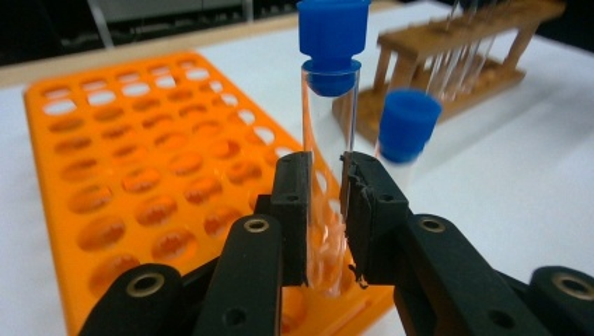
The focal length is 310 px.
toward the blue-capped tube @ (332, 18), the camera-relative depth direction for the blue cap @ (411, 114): closer
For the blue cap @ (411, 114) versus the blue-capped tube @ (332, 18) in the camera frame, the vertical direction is down.
